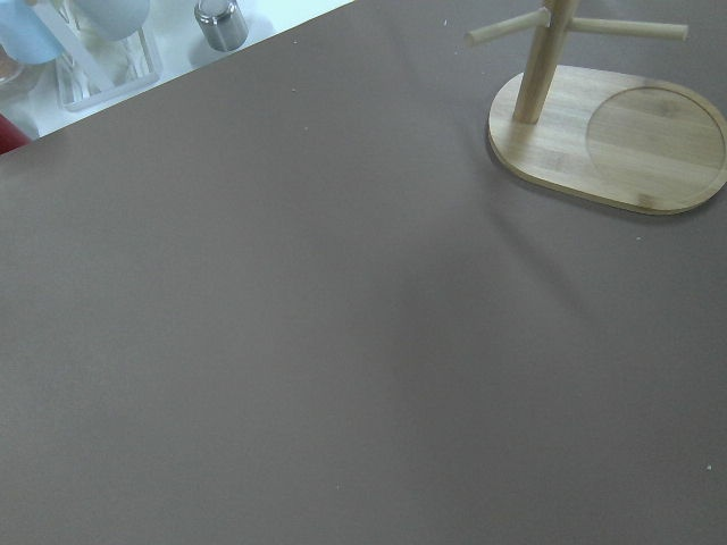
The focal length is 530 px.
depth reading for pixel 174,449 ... 0.441 m.
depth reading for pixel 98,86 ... 0.688 m.
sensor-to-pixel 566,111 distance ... 0.500 m.
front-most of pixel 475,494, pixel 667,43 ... Pixel 475,494.
